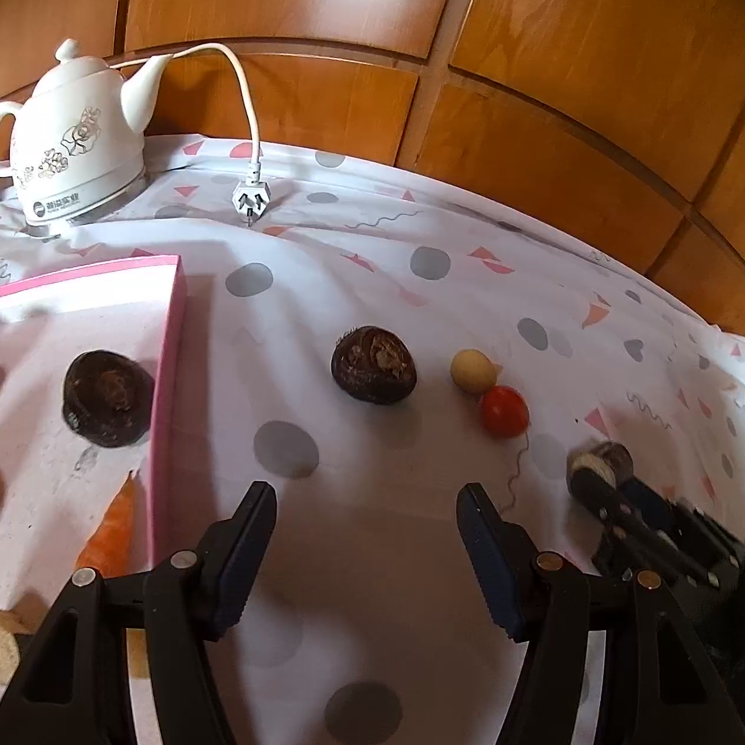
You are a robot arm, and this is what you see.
- Does nudging the red tomato @ (504, 413) toward the right edge of the picture mean closing in on the dark brown round fruit @ (373, 365) sideways?
- no
- Scanning the image left to right, which of the dark brown round fruit @ (373, 365) or the red tomato @ (504, 413) would the arm reach last?
- the red tomato
